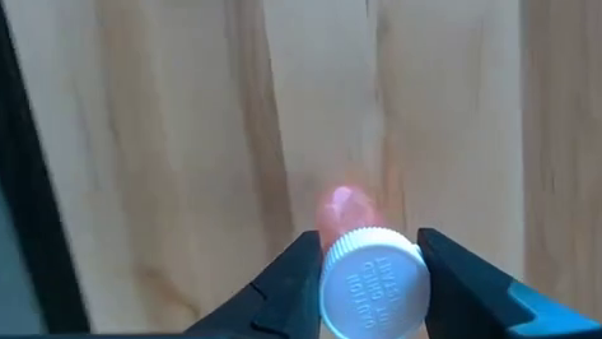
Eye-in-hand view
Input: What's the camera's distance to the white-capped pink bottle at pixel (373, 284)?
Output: 8.8 centimeters
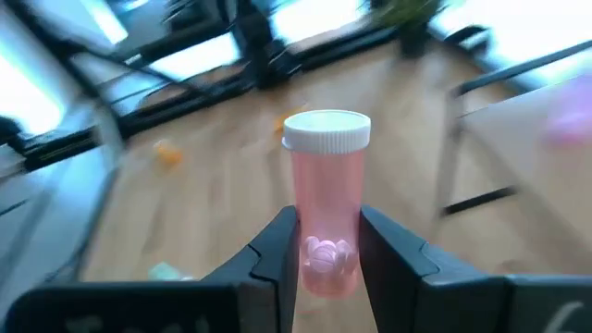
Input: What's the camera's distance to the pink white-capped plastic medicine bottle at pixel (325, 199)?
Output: 9.4 centimeters
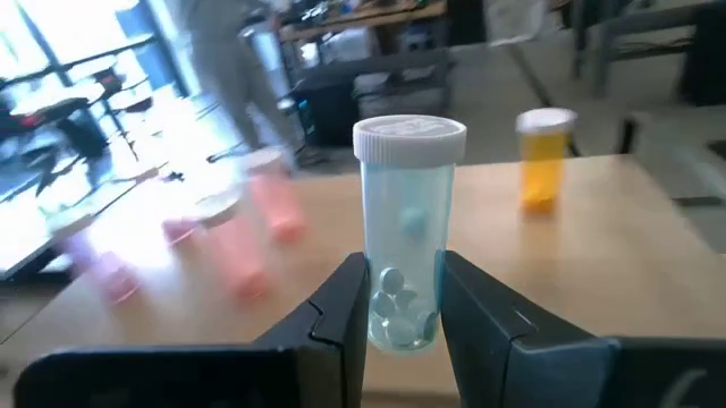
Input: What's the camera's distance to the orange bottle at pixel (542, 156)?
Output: 22.0 centimeters
